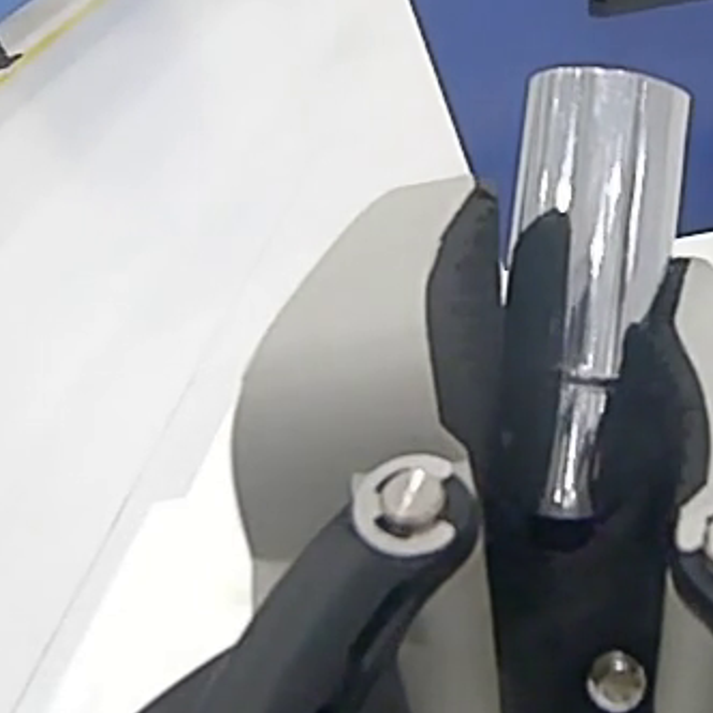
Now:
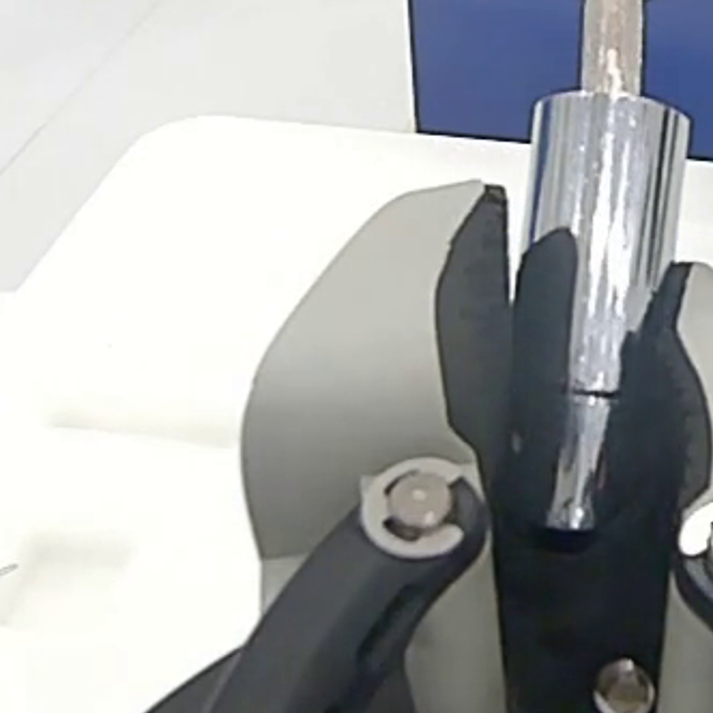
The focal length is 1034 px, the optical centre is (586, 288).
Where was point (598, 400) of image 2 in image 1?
moved
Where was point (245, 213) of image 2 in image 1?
hidden
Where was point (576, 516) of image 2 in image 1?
moved
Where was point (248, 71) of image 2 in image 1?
hidden
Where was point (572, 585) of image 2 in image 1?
moved
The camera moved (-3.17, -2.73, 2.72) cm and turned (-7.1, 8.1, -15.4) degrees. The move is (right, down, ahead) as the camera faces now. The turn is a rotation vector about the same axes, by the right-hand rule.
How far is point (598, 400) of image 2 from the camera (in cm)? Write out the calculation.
Match in image 1: it moved, so can't triangulate
Depth by eye ≈ 11.1 cm
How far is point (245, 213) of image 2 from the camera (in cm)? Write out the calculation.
Match in image 1: hidden, so can't triangulate
Depth by eye ≈ 62.2 cm
